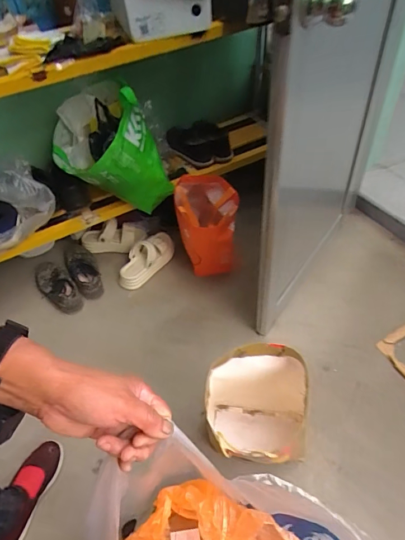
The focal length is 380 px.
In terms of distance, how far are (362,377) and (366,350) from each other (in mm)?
83

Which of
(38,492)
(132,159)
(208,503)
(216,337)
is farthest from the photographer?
(216,337)

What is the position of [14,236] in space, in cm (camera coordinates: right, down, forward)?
(-52.5, -9.3, 107.1)

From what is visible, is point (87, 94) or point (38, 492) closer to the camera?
point (38, 492)

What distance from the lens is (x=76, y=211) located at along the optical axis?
3.885 feet

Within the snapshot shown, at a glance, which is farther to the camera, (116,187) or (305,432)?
(116,187)

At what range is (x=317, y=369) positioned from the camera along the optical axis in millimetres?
1056

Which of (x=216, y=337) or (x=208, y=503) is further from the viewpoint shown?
(x=216, y=337)

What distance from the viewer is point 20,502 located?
831 millimetres

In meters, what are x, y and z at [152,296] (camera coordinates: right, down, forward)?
(-0.168, 0.089, 1.288)

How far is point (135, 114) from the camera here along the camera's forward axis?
104.8cm

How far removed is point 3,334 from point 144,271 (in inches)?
37.83

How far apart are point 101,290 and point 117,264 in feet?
0.421

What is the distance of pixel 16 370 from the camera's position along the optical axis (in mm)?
313

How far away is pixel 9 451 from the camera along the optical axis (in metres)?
1.012

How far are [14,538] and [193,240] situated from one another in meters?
0.830

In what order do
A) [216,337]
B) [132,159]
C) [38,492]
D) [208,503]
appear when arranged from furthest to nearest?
[216,337] → [132,159] → [38,492] → [208,503]

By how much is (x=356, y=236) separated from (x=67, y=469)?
3.631 ft

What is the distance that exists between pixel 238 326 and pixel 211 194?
1.384 ft

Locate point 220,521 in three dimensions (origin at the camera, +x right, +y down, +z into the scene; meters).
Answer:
(0.024, 0.339, 0.515)

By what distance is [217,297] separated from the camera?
4.004 feet

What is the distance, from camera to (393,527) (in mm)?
816

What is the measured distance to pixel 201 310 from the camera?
1228mm
